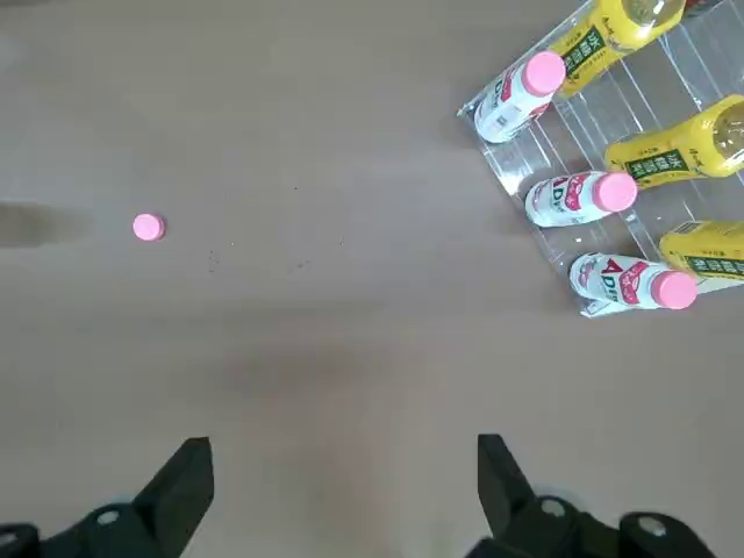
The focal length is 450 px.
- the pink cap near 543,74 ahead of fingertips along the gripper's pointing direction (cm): 31.7
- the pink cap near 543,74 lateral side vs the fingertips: right
